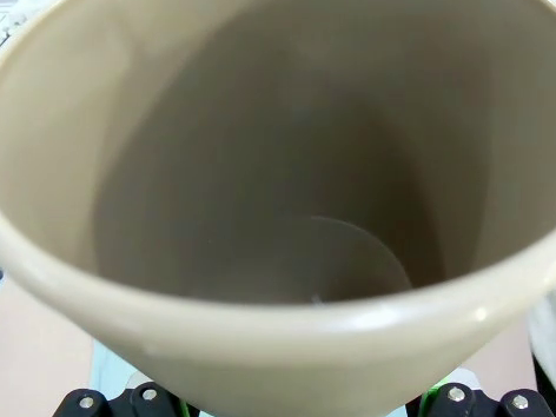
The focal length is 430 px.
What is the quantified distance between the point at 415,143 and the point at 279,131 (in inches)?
1.66

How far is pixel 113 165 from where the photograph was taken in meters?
0.10

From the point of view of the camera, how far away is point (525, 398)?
0.279ft

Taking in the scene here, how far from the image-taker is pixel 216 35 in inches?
4.31

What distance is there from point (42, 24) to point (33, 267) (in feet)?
0.19

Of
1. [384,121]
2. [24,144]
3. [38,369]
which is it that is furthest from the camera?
[38,369]

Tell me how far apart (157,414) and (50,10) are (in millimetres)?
94

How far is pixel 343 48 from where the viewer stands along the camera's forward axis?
0.11 metres

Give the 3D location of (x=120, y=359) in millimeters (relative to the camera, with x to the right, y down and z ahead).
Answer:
(-146, 138, 359)

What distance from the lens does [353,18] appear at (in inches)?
4.24

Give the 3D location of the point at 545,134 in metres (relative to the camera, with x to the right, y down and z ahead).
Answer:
(0.054, -0.015, 0.074)

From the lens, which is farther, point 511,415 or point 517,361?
point 517,361

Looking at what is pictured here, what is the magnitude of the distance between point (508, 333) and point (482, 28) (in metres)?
0.44

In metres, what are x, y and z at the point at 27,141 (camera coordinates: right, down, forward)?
(-0.049, -0.013, 0.074)

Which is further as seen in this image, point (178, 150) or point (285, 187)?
point (285, 187)

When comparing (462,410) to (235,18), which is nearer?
(462,410)

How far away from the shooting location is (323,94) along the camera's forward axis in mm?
125

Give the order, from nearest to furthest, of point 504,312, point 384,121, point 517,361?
point 504,312
point 384,121
point 517,361

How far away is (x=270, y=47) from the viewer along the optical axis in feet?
0.38

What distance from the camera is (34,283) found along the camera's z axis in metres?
0.05

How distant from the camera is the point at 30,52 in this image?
0.240 feet
